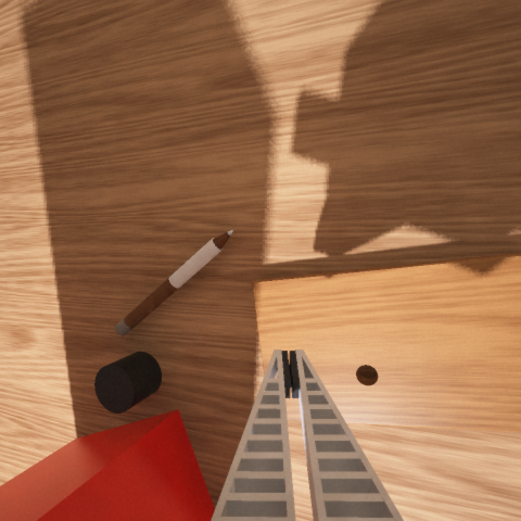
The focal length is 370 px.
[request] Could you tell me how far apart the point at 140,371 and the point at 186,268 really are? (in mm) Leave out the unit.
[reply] 60
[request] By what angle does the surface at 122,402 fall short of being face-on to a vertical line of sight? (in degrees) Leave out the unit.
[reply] 0
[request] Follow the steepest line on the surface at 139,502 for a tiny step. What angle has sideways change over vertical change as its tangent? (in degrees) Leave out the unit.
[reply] 0
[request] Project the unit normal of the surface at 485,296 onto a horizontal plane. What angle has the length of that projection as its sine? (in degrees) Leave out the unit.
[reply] 0
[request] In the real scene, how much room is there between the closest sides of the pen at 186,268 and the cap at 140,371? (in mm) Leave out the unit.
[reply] 11
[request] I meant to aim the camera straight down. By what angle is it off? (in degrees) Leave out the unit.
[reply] 21
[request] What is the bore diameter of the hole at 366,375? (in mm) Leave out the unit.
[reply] 9
